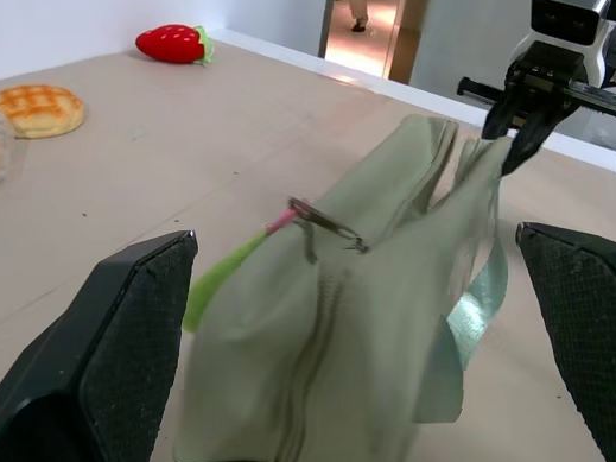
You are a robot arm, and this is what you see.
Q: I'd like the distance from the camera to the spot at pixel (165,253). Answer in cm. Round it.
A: 9 cm
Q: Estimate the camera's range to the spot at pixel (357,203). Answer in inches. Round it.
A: 8 in
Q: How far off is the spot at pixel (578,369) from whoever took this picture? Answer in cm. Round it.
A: 8 cm
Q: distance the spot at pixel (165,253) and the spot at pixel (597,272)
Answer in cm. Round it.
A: 7 cm
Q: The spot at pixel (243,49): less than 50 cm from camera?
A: no
